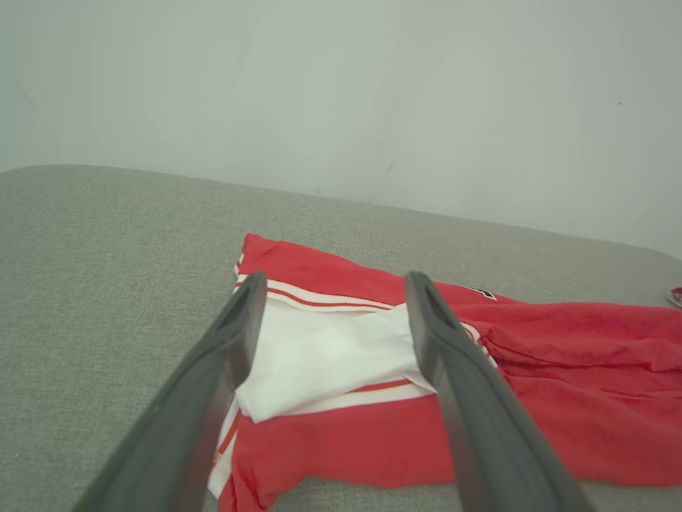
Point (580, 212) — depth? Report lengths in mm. 714 mm
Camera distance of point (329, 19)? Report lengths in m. 0.470 m
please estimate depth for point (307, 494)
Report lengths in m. 0.163 m
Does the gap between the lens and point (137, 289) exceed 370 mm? no
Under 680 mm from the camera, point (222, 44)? yes
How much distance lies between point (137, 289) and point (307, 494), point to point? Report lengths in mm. 169 mm
